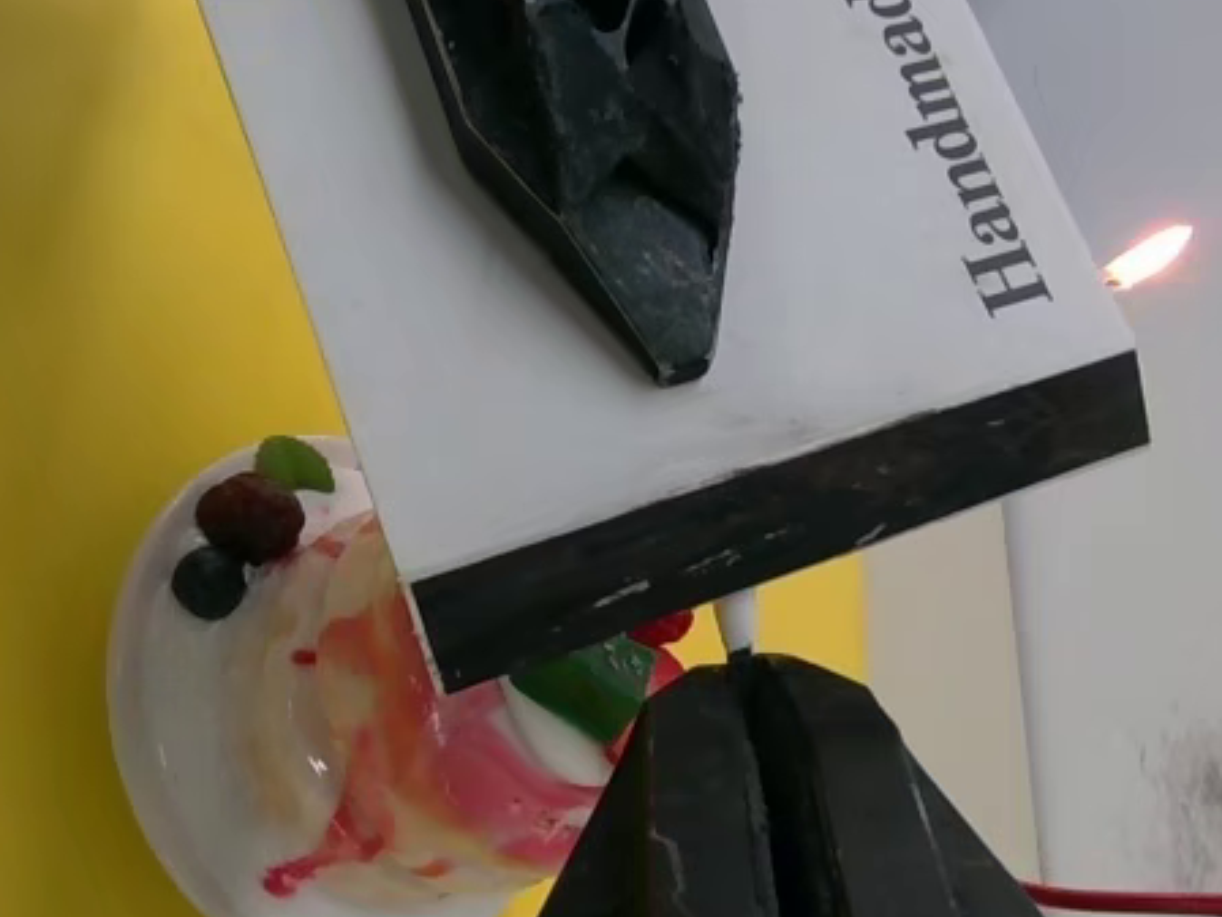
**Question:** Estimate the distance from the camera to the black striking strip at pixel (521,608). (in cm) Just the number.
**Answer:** 10.0

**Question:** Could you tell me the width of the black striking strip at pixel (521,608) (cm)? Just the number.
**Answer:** 1.1

